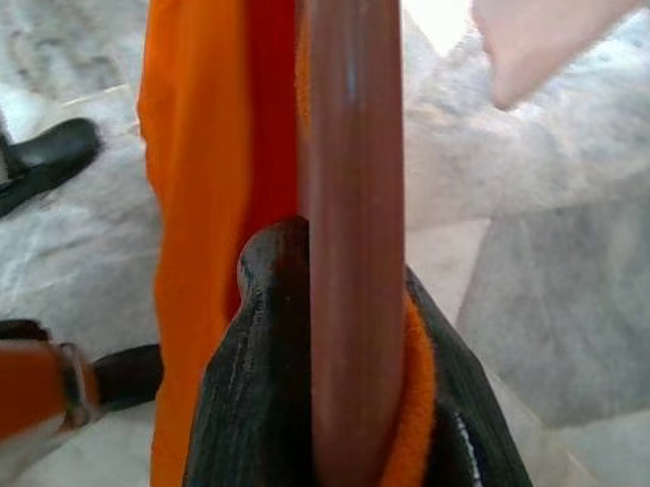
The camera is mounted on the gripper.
1. From where this photo was taken, how far away is point (556, 220)?
Options: 21.4 cm | 41.0 cm | 78.5 cm | 11.2 cm
78.5 cm
2. what's the gap in depth from point (45, 429) to point (109, 171)
Options: 37.4 cm | 55.0 cm
37.4 cm
3. Camera-to-point (299, 350) range?
Options: 6.4 cm | 9.9 cm
6.4 cm
